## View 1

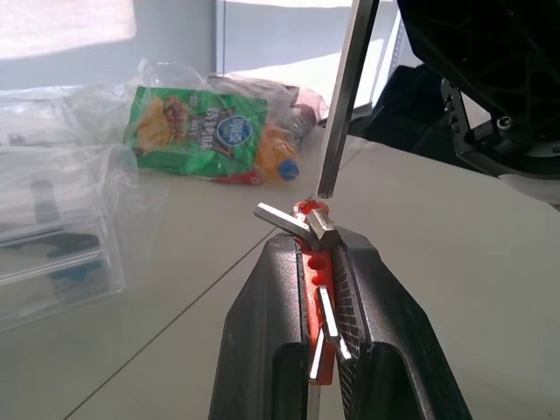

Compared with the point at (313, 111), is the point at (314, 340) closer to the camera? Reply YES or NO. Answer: YES
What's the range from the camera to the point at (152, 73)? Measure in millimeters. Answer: 558 millimeters
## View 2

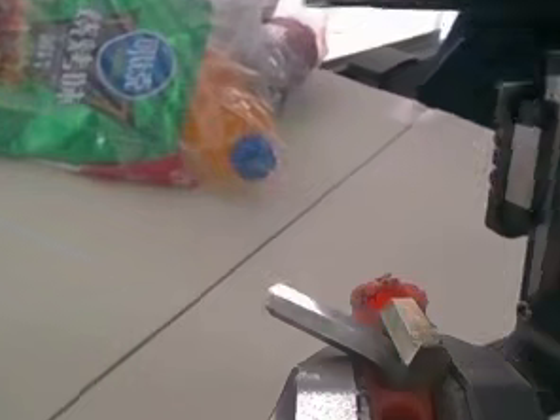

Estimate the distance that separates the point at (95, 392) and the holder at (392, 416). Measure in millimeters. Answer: 275 millimeters
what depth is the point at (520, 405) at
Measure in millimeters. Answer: 72 millimeters
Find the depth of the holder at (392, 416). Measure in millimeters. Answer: 80 millimeters
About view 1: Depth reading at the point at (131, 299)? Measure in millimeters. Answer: 311 millimeters
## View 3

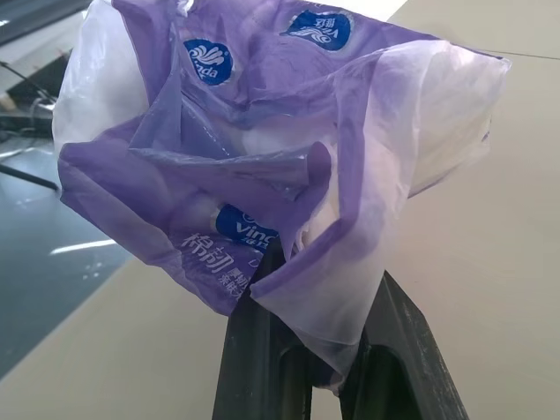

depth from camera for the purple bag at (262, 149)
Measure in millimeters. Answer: 88 millimeters
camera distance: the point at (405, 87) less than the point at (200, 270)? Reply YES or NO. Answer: YES
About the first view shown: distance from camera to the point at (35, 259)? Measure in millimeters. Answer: 284 millimeters
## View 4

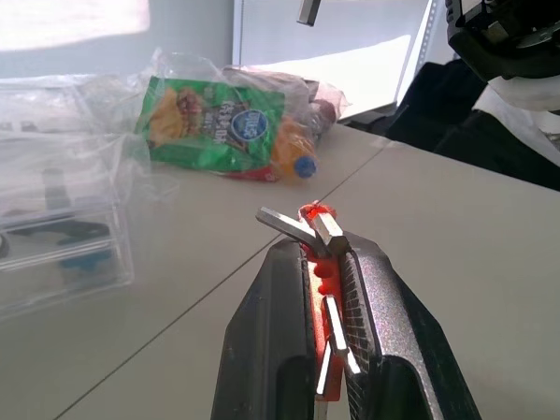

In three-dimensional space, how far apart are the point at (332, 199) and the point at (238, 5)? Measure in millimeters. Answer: 839 millimeters
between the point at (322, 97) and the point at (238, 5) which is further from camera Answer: the point at (238, 5)
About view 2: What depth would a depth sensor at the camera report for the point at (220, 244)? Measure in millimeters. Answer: 459 millimeters
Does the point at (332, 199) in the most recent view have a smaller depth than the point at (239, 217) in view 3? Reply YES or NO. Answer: NO
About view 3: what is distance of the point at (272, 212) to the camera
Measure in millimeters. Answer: 87 millimeters
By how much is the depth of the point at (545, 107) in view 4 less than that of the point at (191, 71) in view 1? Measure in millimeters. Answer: 419 millimeters
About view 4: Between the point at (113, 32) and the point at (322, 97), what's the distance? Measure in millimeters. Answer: 485 millimeters
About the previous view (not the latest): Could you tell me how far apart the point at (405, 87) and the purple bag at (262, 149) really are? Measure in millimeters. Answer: 38 millimeters
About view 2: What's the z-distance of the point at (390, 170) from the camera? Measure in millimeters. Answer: 594 millimeters
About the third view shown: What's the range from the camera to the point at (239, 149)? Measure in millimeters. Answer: 91 millimeters
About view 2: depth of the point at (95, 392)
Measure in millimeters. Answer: 332 millimeters
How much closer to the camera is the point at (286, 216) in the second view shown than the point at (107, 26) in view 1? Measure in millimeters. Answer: 279 millimeters
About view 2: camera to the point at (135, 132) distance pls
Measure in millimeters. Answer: 505 millimeters
